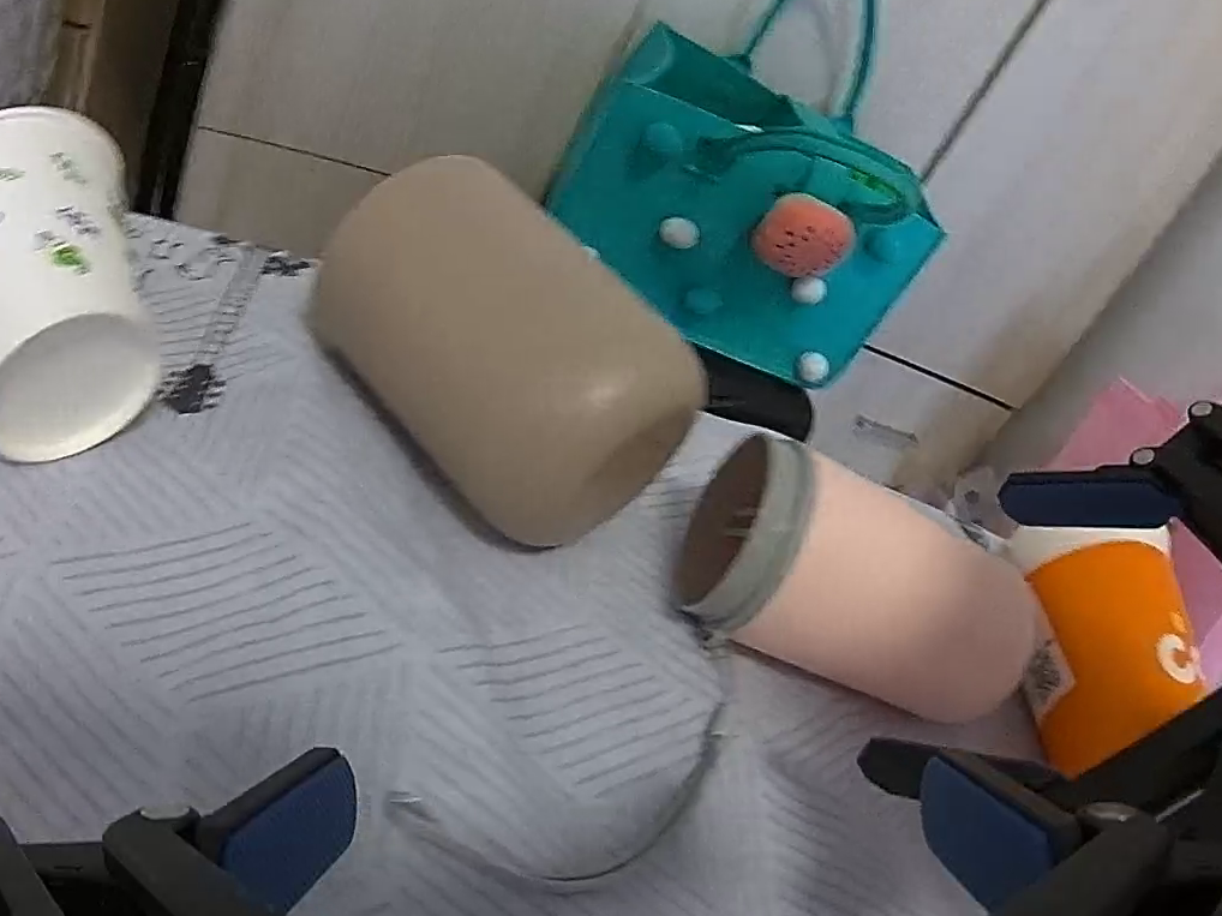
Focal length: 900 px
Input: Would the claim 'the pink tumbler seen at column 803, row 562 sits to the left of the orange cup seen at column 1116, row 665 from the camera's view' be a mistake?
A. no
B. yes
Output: A.
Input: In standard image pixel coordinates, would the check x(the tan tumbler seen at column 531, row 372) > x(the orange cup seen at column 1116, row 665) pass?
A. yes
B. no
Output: B.
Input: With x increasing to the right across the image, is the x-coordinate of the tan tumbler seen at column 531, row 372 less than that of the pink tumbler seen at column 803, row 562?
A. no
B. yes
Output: B.
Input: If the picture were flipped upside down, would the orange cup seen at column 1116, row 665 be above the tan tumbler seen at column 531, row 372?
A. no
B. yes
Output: B.
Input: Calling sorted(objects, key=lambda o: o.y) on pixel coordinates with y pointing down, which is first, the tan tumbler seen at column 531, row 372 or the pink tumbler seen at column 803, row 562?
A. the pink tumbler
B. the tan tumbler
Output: B.
